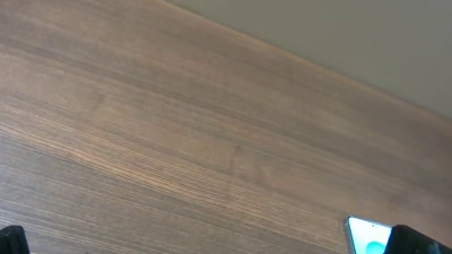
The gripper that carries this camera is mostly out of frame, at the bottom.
Q: Which side of the fingers is the phone on, and how far over, in centimeters?
A: Right by 17.8 centimetres
Q: What's the forward offset of the phone from the fingertips along the tool axis, in centimeters?
A: 23.9 centimetres
